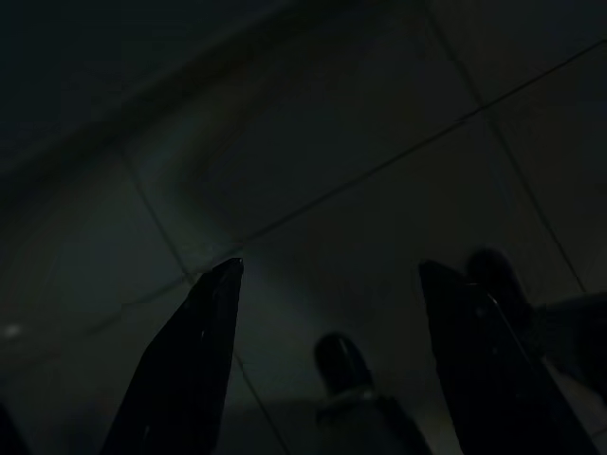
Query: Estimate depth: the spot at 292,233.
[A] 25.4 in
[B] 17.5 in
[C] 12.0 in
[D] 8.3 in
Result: A
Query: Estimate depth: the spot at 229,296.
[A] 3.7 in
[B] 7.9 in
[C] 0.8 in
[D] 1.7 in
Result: A
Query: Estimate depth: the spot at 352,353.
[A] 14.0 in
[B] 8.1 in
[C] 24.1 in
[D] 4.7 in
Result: C
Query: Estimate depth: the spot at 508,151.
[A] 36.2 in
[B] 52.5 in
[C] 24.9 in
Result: C
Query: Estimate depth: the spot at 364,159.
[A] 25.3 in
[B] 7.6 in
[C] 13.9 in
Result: A
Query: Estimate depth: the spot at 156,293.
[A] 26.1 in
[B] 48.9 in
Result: A
